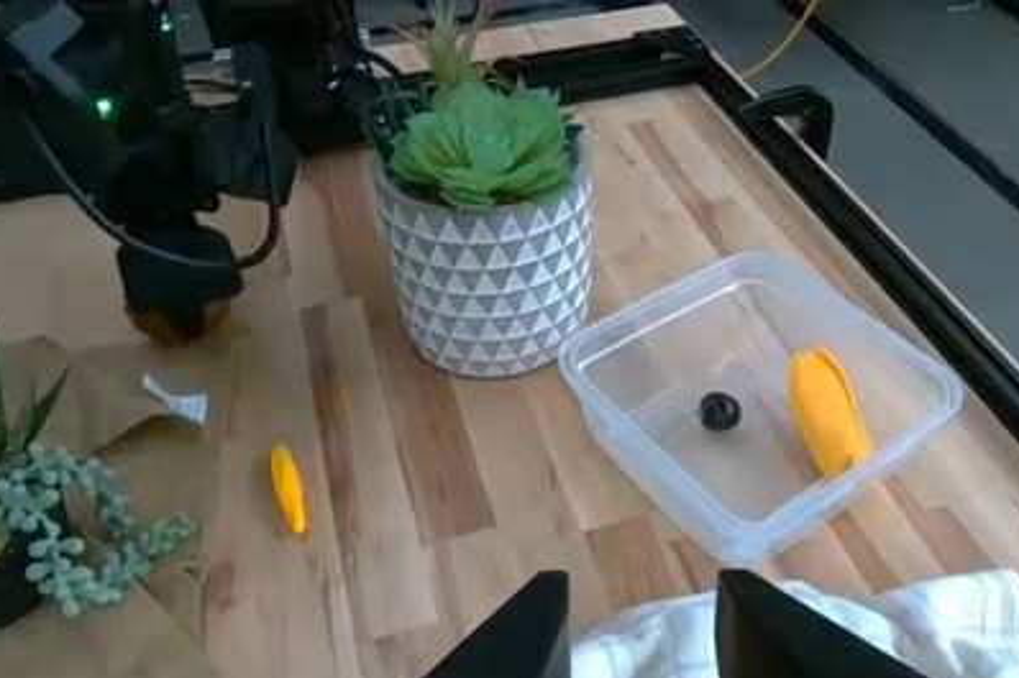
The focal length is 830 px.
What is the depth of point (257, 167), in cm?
49.0
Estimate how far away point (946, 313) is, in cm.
56.1
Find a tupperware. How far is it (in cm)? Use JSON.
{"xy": [761, 400], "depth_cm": 52.7}
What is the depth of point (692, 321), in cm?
54.7
